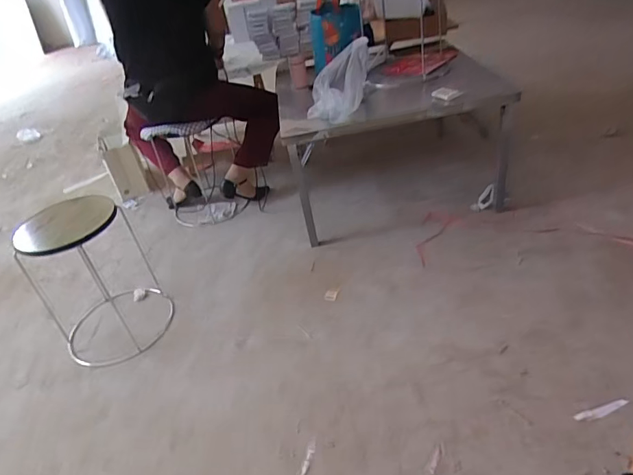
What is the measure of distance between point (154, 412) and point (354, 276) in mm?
667

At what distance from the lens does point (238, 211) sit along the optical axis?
6.113ft

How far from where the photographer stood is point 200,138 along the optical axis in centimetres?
214.4

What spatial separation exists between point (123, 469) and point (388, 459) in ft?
1.959

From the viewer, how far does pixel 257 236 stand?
1.693 metres

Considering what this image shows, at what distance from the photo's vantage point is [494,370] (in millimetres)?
1129

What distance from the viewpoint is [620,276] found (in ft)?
4.343

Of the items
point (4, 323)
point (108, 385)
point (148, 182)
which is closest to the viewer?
point (108, 385)

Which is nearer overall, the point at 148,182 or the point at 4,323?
the point at 4,323

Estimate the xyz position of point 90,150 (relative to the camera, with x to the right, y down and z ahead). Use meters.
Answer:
(-1.215, -0.465, 2.503)

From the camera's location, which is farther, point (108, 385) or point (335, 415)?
point (108, 385)

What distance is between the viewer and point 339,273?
147.2cm

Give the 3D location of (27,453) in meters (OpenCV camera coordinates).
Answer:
(-0.710, 0.530, 1.147)

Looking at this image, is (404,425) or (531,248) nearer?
(404,425)

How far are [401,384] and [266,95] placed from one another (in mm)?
1200

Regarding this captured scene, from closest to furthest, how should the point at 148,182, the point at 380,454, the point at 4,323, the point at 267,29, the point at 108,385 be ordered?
the point at 380,454
the point at 108,385
the point at 4,323
the point at 267,29
the point at 148,182

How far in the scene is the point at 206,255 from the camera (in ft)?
5.227

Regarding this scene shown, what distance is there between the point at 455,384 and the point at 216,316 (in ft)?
2.313

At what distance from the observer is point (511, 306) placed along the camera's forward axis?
1301 millimetres

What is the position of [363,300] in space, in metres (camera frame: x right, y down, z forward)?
(0.137, 0.185, 1.370)

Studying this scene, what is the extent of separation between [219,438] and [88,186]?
5.018 feet

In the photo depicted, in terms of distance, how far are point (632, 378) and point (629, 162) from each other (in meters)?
1.113

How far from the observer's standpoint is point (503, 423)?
1.028 meters
